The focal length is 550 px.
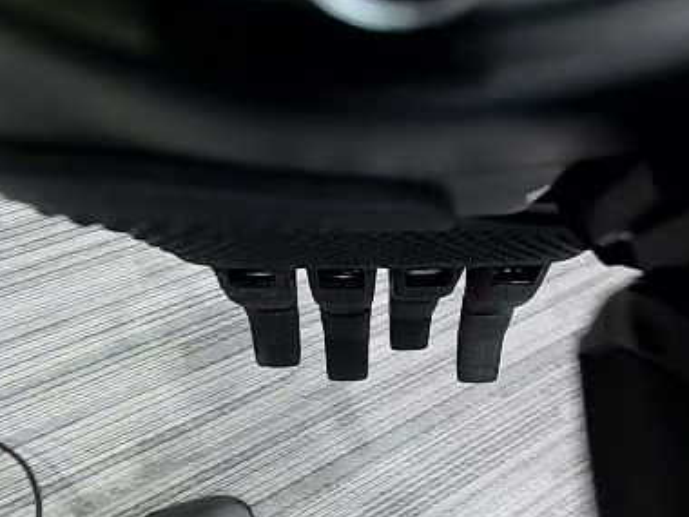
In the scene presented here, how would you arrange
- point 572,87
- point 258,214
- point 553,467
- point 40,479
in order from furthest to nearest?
point 553,467 > point 40,479 > point 258,214 > point 572,87

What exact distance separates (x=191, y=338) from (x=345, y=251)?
546 mm

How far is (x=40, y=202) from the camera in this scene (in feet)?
0.248

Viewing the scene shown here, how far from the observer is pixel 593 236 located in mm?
70

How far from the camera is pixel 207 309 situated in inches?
24.17

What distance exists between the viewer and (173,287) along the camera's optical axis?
61.2 cm

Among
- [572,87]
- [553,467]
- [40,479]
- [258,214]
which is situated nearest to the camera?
[572,87]

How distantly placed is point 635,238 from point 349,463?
589mm

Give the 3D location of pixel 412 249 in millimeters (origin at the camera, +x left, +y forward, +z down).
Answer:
(-11, 90, -1)

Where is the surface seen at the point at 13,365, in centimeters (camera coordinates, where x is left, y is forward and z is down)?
(32.7, 56.7, 10.8)

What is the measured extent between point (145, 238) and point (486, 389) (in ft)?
2.105

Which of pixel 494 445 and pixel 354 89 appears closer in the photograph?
pixel 354 89

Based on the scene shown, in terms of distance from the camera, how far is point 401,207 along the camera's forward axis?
7.1 centimetres

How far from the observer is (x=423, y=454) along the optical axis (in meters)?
0.629

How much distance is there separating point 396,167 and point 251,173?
1.6 cm

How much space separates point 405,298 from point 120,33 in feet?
0.369

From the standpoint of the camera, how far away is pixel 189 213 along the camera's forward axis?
0.076 meters

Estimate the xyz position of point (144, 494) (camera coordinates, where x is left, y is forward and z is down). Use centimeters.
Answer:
(20.6, 56.1, 24.3)

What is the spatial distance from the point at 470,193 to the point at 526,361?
0.680 meters

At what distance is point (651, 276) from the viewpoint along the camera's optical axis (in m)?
0.064

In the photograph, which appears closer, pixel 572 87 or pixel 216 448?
pixel 572 87

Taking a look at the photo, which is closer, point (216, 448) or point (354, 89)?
point (354, 89)

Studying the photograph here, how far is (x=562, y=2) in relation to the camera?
0.048 meters
